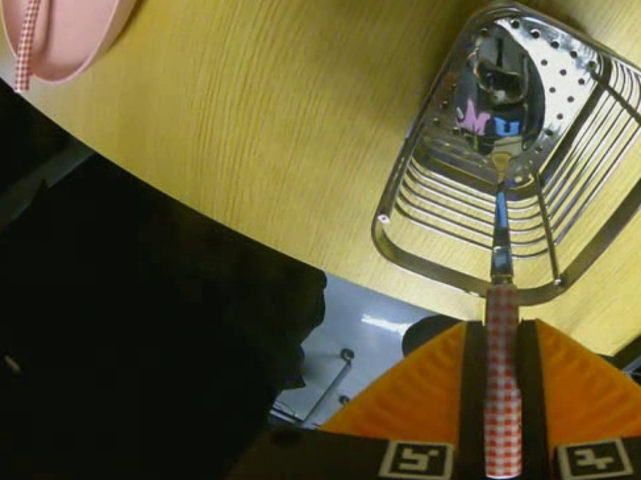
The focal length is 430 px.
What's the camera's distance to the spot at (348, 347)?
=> 160.7 centimeters
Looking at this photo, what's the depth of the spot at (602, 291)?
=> 24.8 centimeters
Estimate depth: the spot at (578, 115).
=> 17.5 centimeters
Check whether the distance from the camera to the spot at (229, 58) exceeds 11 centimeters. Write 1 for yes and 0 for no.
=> 1
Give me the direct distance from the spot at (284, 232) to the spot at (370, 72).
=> 14.3 centimeters
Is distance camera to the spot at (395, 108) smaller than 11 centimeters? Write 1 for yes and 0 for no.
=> 0
